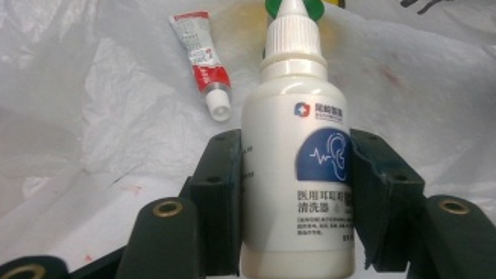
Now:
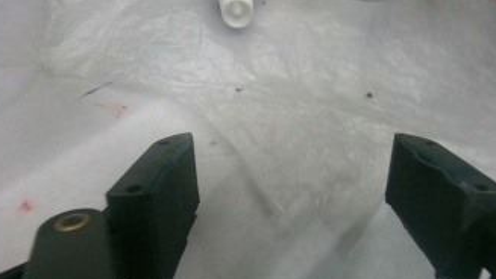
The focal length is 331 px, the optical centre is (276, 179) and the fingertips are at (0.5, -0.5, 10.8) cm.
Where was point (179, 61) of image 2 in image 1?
[172, 154]
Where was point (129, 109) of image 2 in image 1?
[143, 189]
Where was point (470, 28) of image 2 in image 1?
[367, 98]
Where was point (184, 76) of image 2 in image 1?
[176, 163]
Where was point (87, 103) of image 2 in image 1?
[115, 188]
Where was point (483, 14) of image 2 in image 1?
[376, 86]
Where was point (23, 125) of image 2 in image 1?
[76, 208]
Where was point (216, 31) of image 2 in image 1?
[195, 130]
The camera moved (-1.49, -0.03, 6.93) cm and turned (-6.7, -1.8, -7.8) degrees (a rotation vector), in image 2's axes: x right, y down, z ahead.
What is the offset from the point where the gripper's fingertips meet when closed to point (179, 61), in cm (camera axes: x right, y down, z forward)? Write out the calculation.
In image 1: (172, 154)
Lens distortion: small
With the camera's turn undone = (172, 154) rotated by (6.7, 1.8, 7.8) degrees = (189, 102)
Parallax in y = 102 - 61 = 41 px
Pixels from centre = 102 - 179 = -77 px
Depth = (focal length * move down - pixels from centre * move ahead) / parallax = (331 * (-0.03) - (-77) * 6.93) / 41 = (-9.93 - (-533.61)) / 41 = 523.68 / 41 = 12.8 cm
Right of the camera = (x - centre x) * depth / focal length = (179 - 276) * 12.8 / 331 = -3.8 cm
Down from the camera = (y - centre y) * depth / focal length = (61 - 179) * 12.8 / 331 = -4.6 cm
From the fingertips = (right, down, depth) - fingertips = (-3.8, -4.6, 12.8) - (0.5, -0.5, 10.8) = (-4.3, -4.1, 2.0) cm
Would closing now pinch that exact spot? no
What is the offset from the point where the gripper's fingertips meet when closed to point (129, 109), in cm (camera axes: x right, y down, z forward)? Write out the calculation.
In image 1: (143, 189)
Lens distortion: small
With the camera's turn undone = (143, 189) rotated by (6.7, 1.8, 7.8) degrees = (157, 133)
Parallax in x = 157 - 129 = 28 px
Pixels from centre = 157 - 276 = -119 px
Depth = (focal length * move right - pixels from centre * move ahead) / parallax = (331 * (-1.49) - (-119) * 6.93) / 28 = (-493.19 - (-824.67)) / 28 = 331.48 / 28 = 11.8 cm
Right of the camera = (x - centre x) * depth / focal length = (129 - 276) * 11.8 / 331 = -5.2 cm
Down from the camera = (y - centre y) * depth / focal length = (109 - 179) * 11.8 / 331 = -2.5 cm
From the fingertips = (right, down, depth) - fingertips = (-5.2, -2.5, 11.8) - (0.5, -0.5, 10.8) = (-5.7, -2.0, 1.0) cm
Would closing now pinch that exact spot? no
